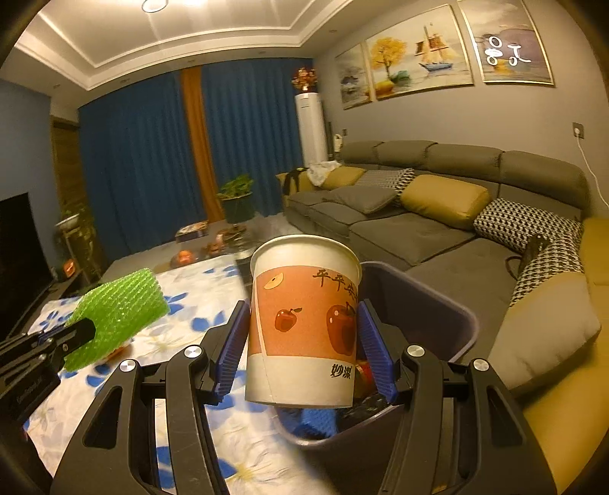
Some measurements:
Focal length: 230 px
What is the depth value of the spot at pixel (178,291)? Reply in plain English.
=> The spot at pixel (178,291) is at a depth of 0.5 m.
Which one is more in the foreground, the spot at pixel (458,246) or the spot at pixel (313,166)? Reply in plain English.
=> Between the spot at pixel (313,166) and the spot at pixel (458,246), the nearer to the camera turns out to be the spot at pixel (458,246).
What's the range from the camera to the spot at pixel (165,149)? Reply in plain English.
=> The distance from the camera to the spot at pixel (165,149) comes out to 2.6 m.
Find the depth of the spot at pixel (238,86). Reply in plain English.
=> The spot at pixel (238,86) appears at a camera distance of 2.6 m.
Would you say the spot at pixel (403,305) or the spot at pixel (322,140) is farther from the camera? Reply in plain English.
=> Ranking the spot at pixel (403,305) and the spot at pixel (322,140) by depth, the farther comes out as the spot at pixel (322,140).
Estimate the true distance between the spot at pixel (178,291) and the spot at pixel (165,149). Reply in plain English.
=> The 3D distance between the spot at pixel (178,291) and the spot at pixel (165,149) comes to 3.0 m.
